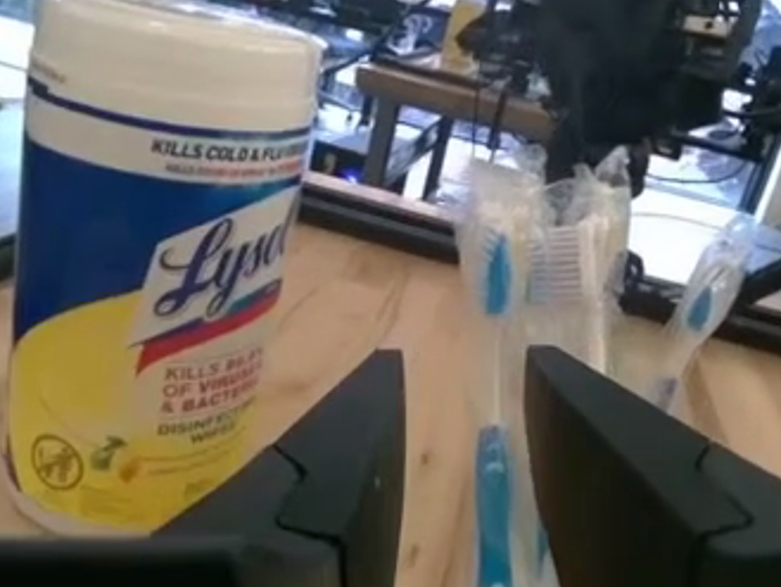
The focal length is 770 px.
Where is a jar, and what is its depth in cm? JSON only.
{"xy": [148, 260], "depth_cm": 27.2}
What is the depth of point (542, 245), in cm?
25.9
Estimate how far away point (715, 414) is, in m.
0.558
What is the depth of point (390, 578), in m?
0.087
